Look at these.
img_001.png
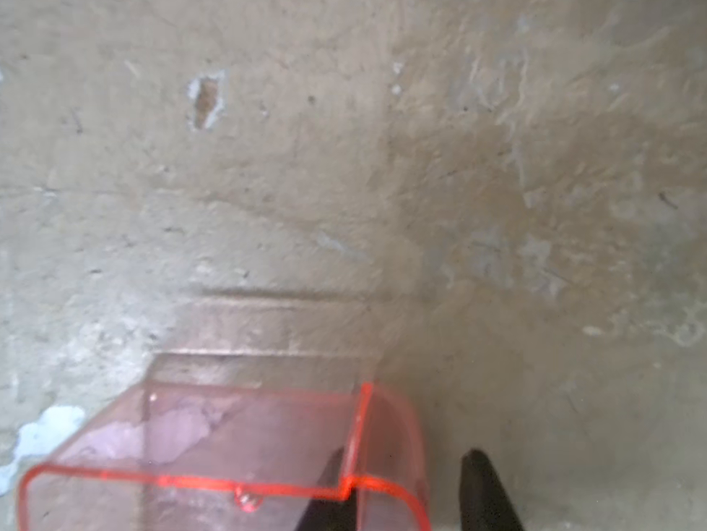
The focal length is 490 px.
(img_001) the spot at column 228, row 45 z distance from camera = 8.8 cm
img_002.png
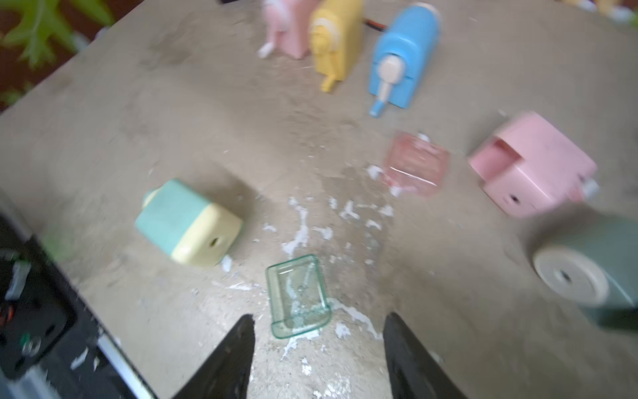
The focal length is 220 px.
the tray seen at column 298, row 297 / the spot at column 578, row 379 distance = 25.8 cm
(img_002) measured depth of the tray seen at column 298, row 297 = 23.7 cm
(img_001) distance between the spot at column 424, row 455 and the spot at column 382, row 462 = 1.0 cm
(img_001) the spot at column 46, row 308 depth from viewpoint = 10.4 cm
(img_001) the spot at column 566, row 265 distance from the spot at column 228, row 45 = 7.6 cm
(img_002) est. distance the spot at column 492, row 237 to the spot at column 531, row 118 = 11.7 cm
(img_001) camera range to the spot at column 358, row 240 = 9.7 cm
